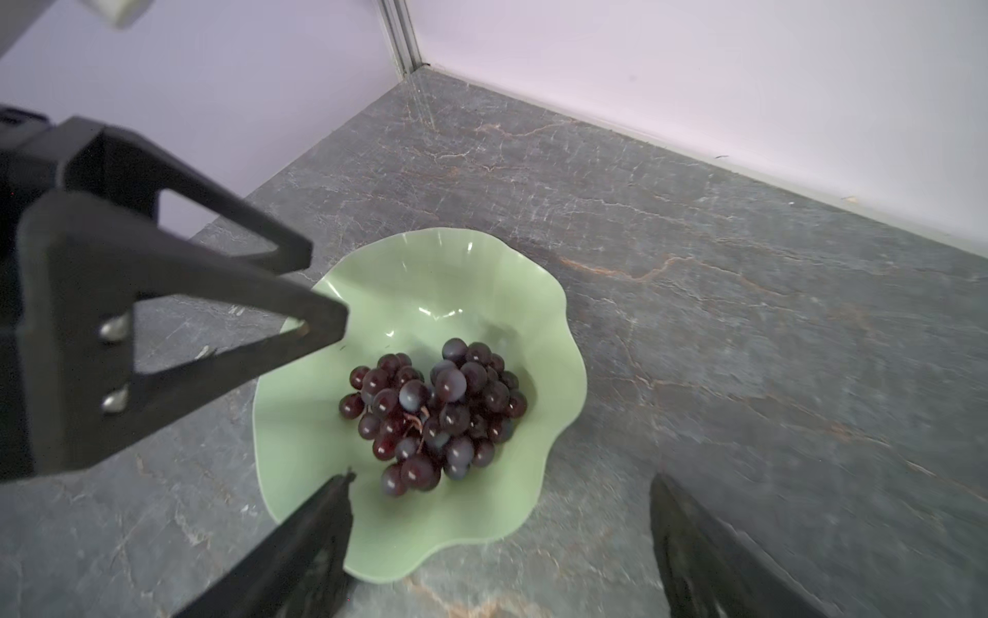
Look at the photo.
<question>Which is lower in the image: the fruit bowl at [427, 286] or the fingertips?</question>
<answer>The fingertips</answer>
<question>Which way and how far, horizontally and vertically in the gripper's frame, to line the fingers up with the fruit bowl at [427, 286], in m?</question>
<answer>Left 0.060 m and down 0.044 m</answer>
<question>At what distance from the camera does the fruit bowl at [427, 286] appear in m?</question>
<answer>~0.311 m</answer>
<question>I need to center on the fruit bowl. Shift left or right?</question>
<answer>Left</answer>
